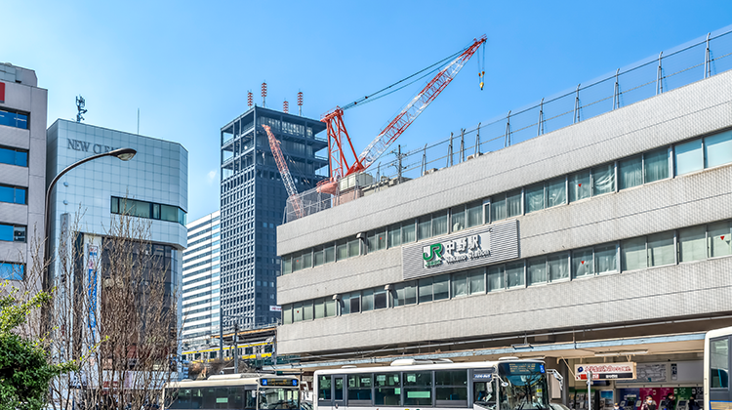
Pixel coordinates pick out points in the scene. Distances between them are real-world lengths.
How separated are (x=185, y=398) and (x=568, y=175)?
20.6 m

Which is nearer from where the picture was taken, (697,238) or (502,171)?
(697,238)

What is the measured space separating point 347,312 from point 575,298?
16723mm

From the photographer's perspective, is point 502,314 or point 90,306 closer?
point 90,306

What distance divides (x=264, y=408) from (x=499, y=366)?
44.9 ft

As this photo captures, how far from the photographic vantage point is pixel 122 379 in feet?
58.1

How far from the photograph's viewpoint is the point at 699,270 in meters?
27.7

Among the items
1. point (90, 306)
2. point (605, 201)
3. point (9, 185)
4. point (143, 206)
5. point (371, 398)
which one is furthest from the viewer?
point (143, 206)

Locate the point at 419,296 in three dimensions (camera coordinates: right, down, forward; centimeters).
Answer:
(289, 496, 4028)

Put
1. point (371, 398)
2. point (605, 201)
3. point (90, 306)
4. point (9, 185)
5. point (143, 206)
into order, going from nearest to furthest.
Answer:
point (90, 306)
point (371, 398)
point (605, 201)
point (9, 185)
point (143, 206)

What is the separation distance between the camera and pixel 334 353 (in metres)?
46.5

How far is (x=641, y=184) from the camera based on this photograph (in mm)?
30047

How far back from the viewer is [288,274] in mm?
50719

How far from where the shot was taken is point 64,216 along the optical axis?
56.8m

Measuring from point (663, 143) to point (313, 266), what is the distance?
25.3m

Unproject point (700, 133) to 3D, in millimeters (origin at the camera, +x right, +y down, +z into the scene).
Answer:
(12583, -2700, 27891)

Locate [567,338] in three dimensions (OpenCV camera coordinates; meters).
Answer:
(9.09, 6.01, 33.41)

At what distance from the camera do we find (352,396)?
27.2 m

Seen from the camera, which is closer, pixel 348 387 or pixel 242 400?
pixel 348 387

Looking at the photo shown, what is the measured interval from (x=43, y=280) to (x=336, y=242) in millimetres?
28469

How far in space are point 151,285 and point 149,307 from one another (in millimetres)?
697

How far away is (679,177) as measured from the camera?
2859 cm

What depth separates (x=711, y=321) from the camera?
28.6 meters
